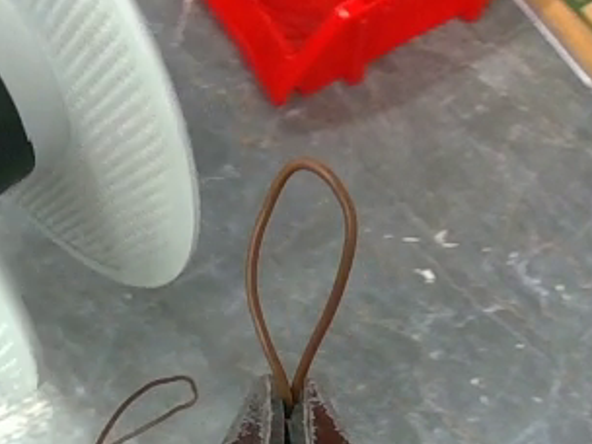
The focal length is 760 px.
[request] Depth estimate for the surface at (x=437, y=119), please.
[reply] 46.7 centimeters
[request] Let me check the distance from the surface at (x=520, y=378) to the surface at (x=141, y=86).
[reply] 28.2 centimeters
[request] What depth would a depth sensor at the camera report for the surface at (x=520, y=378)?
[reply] 40.4 centimeters
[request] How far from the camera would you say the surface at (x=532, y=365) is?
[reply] 40.8 centimeters
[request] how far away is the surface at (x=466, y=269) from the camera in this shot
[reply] 42.9 centimeters
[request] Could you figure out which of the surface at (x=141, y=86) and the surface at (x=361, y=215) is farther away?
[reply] the surface at (x=361, y=215)
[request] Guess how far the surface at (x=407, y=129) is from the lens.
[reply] 46.4 centimeters
